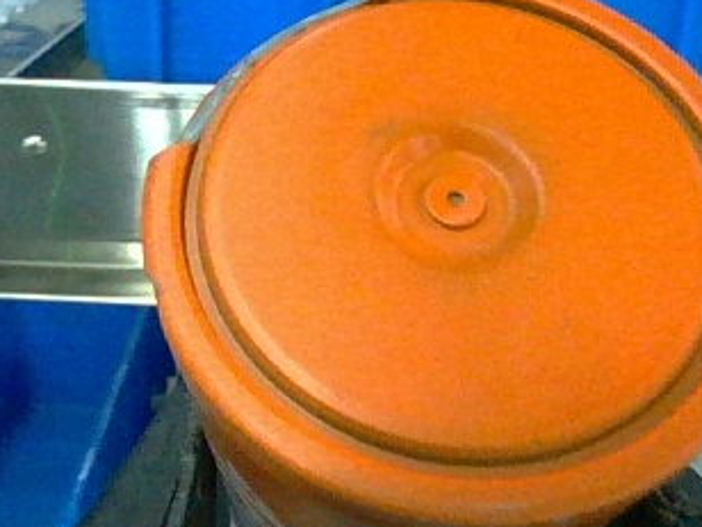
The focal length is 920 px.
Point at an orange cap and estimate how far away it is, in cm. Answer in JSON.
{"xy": [461, 245], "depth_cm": 6.3}
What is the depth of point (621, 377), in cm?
6.0
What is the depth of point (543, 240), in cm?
6.3
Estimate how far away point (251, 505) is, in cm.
7.4
